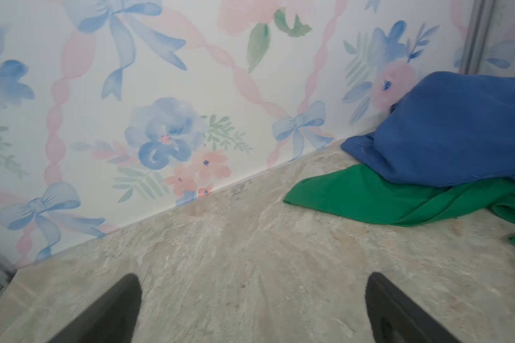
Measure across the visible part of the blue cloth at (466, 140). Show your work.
True span ≈ 15.9 cm
Opposite edges: (466, 182), (468, 75)
Apparent span = √((468 - 466)² + (182 - 75)²) = 107 px
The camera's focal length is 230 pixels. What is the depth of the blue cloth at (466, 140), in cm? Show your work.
Distance = focal length · true span / apparent span = 230 · 15.9 / 107 = 34.2 cm
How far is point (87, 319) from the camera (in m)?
0.069
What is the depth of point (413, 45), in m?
0.575
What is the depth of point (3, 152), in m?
0.405
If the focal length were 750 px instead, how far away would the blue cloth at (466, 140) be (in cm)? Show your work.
Distance = focal length · true span / apparent span = 750 · 15.9 / 107 = 111.4 cm
